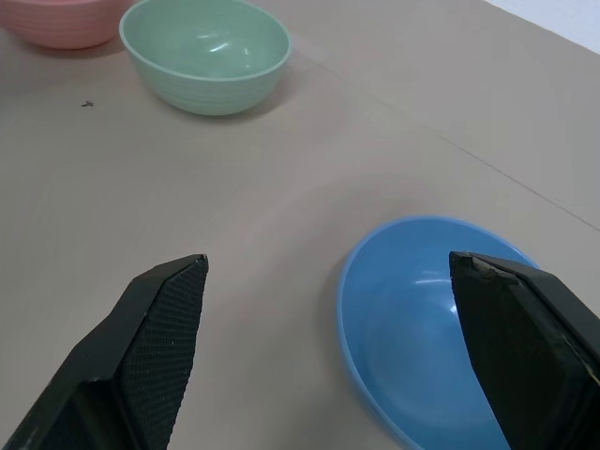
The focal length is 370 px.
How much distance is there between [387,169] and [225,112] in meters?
0.145

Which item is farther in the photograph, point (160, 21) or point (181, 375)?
point (160, 21)

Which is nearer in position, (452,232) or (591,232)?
(452,232)

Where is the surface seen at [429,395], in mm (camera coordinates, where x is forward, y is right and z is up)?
(208, 77, -97)

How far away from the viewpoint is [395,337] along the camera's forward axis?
0.741 ft

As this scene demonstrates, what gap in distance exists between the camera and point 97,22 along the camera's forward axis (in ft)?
0.979

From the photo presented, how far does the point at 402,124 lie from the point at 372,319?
21.9 centimetres

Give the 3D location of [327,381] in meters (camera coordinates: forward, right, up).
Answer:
(0.206, 0.018, -0.087)

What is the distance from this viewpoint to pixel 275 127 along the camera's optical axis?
1.066 ft

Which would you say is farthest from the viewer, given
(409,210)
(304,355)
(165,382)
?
(409,210)

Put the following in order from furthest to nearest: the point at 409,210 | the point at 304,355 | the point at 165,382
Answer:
1. the point at 409,210
2. the point at 304,355
3. the point at 165,382

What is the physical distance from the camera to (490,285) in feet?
0.261

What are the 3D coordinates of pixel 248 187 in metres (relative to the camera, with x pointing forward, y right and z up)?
(0.280, -0.034, 0.029)

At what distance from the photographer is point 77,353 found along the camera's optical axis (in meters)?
0.061

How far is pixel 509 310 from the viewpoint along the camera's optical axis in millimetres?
72

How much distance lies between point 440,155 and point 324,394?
0.249m

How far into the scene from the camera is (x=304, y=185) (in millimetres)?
293

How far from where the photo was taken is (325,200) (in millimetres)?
287

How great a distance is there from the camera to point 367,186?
306 mm

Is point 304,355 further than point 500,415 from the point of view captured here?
Yes

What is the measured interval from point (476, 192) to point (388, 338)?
0.179m

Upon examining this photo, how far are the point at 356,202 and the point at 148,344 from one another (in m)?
0.242
